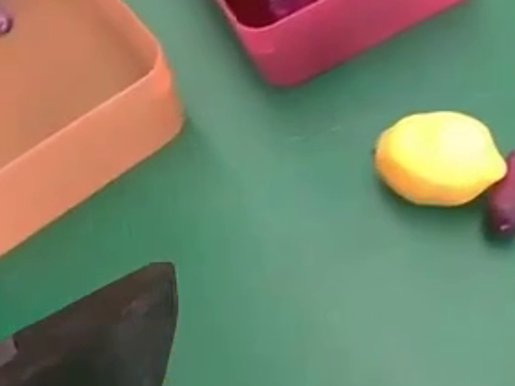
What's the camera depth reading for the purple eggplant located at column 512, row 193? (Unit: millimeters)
~317 mm.
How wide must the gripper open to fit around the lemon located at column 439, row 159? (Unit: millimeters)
~69 mm.
